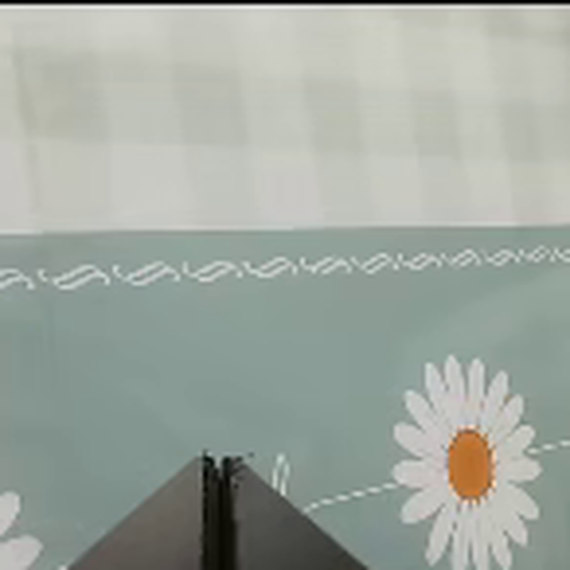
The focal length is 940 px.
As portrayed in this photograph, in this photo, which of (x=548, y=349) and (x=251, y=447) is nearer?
(x=251, y=447)

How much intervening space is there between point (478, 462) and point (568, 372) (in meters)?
0.10

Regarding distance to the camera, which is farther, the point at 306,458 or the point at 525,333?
the point at 525,333

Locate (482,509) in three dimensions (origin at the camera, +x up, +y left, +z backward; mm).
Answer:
(-120, -105, -500)

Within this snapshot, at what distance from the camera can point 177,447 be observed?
0.39 m

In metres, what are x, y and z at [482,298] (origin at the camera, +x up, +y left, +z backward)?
(-0.008, -0.110, -0.533)

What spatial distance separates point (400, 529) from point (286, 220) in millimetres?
161

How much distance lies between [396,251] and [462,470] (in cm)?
12.1

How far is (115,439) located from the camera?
1.221ft

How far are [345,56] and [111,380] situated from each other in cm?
22.3

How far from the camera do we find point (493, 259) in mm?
546

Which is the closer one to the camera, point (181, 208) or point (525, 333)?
point (181, 208)

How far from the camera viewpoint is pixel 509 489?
1.695 feet

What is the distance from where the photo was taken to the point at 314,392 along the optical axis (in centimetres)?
44.3

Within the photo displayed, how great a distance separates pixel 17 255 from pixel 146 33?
0.12m

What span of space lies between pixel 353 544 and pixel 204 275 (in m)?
0.15

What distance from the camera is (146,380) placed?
0.39 m

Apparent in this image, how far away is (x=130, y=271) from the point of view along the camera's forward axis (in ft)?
1.29

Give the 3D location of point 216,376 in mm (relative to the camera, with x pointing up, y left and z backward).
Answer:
(-40, 30, -409)

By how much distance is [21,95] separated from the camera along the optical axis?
14.76 inches

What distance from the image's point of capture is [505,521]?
0.51 meters
